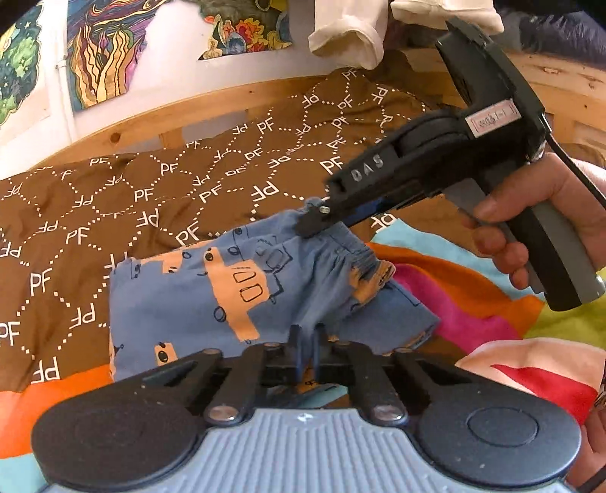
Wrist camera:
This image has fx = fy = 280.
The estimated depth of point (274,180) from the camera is 337 mm.
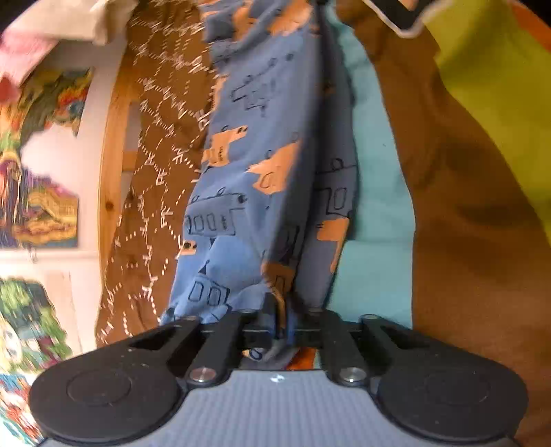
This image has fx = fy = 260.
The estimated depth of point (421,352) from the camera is 62 mm.
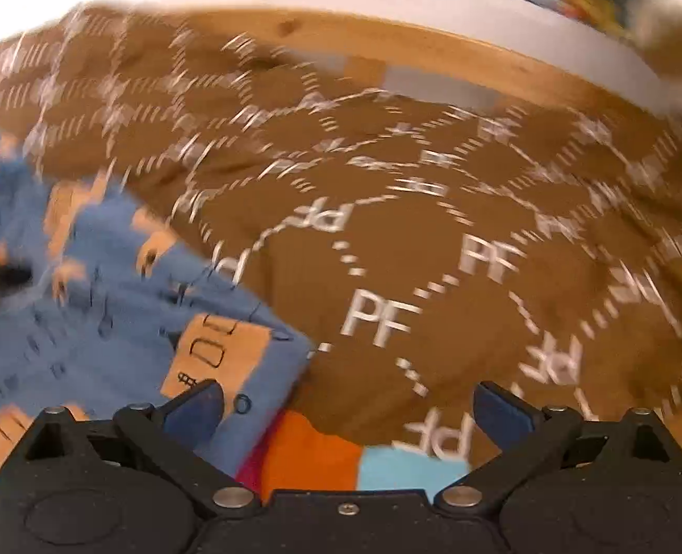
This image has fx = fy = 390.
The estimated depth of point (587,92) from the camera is 355 mm.
